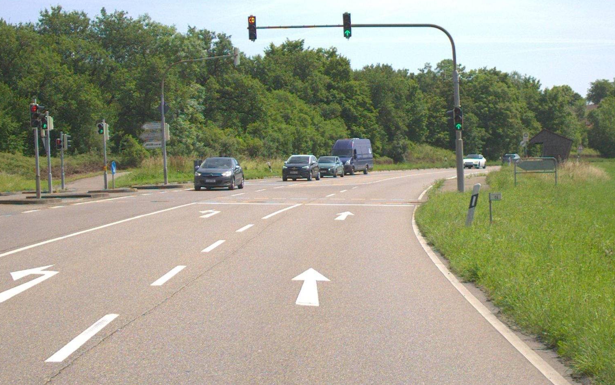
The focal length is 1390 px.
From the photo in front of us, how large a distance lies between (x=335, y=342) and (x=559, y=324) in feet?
6.24

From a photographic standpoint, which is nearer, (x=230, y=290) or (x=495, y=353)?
(x=495, y=353)

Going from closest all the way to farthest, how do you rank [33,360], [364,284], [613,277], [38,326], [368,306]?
1. [33,360]
2. [38,326]
3. [368,306]
4. [613,277]
5. [364,284]

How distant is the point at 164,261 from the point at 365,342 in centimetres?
873

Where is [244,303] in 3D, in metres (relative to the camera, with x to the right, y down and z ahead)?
(-0.66, 1.15, 14.62)

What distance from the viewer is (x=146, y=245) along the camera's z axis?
78.0ft

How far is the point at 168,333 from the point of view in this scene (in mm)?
12044

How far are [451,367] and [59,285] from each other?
7.28 m

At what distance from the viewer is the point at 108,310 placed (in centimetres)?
1381

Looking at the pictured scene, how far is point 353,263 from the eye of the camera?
2028 centimetres

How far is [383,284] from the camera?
1719 cm

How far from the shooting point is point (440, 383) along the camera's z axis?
31.7ft

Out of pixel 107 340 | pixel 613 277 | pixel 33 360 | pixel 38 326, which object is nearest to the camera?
pixel 33 360

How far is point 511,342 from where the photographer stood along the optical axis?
11.9 m

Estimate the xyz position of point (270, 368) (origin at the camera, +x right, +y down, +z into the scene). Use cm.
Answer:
(-27, 127, 1016)

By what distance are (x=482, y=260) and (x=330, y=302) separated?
4.66 m

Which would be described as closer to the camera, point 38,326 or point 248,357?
point 248,357

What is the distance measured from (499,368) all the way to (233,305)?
464cm

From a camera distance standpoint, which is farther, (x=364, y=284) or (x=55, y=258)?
(x=55, y=258)

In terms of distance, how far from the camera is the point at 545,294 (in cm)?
1355

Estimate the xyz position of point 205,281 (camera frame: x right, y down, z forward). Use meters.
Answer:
(-1.25, 1.08, 17.14)

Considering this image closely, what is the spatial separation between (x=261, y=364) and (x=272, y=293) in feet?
17.3

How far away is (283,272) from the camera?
733 inches
